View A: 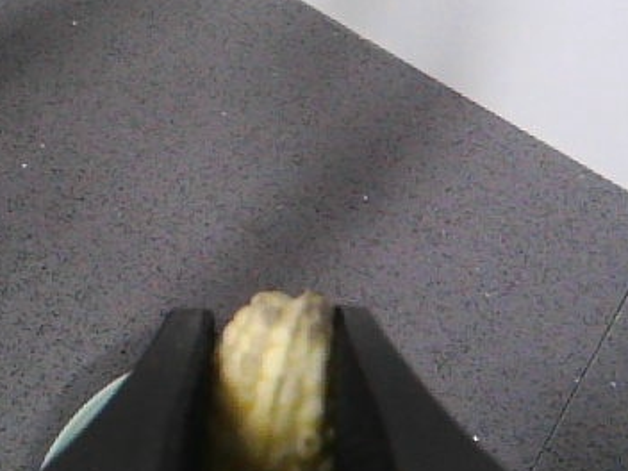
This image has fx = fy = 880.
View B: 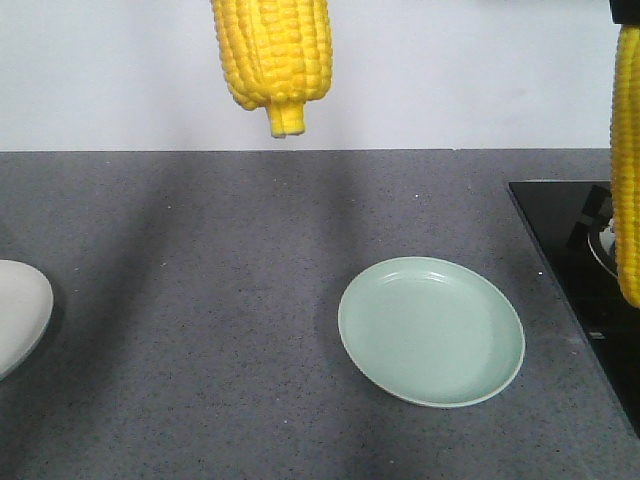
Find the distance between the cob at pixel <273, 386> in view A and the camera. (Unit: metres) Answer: It's roughly 0.108 m from the lens.
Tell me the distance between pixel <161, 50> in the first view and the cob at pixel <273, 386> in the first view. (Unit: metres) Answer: About 0.601 m.
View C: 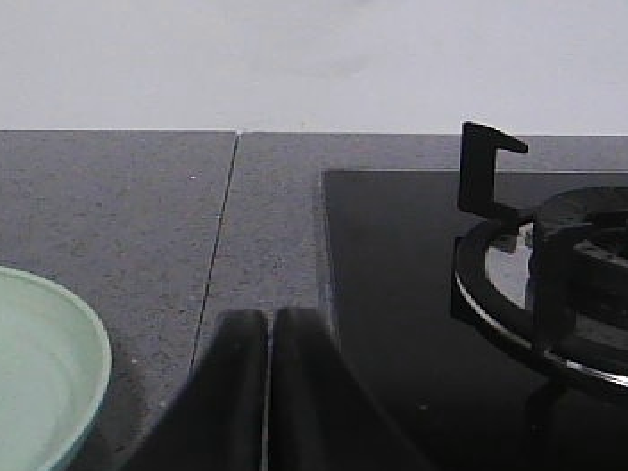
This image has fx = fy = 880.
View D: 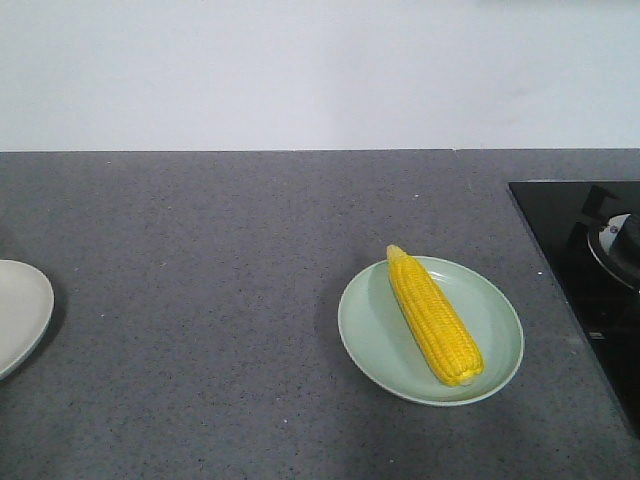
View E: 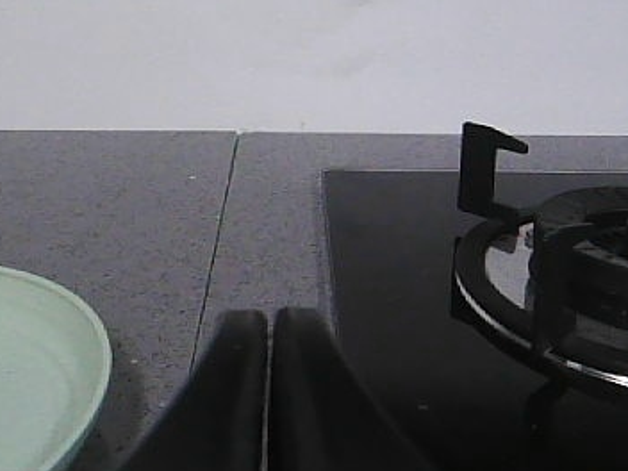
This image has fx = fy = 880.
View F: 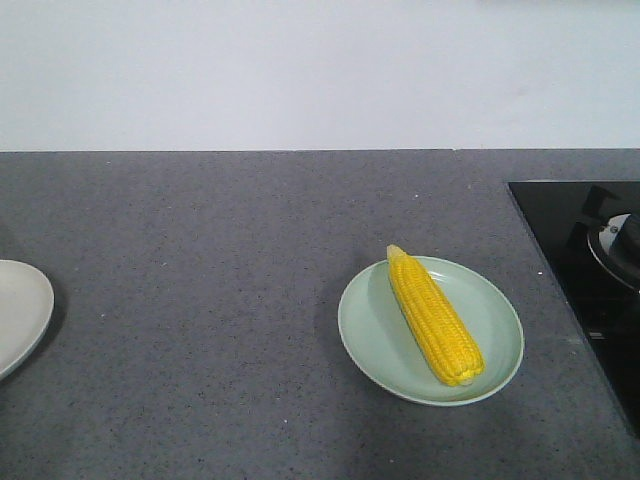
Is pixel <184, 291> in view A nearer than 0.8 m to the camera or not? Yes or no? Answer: yes
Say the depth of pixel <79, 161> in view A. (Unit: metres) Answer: I'd estimate 0.604 m.
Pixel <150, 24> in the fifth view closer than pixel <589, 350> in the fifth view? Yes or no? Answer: no
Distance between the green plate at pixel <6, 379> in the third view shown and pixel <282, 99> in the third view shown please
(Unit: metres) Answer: Looks like 0.364 m.
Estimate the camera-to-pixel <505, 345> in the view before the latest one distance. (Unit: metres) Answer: 0.373 m from the camera.
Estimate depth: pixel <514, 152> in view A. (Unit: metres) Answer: Close to 0.680 m.
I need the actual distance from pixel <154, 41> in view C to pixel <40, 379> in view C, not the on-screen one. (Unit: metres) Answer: approx 0.354 m
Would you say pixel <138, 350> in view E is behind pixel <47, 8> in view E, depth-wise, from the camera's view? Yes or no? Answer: no
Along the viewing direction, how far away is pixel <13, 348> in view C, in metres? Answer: About 0.353 m.
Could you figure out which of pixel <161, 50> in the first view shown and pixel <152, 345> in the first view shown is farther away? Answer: I think pixel <161, 50> in the first view shown.
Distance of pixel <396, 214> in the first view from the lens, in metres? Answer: Depth: 0.628 m.
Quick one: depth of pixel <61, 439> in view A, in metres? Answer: 0.468 m or so.
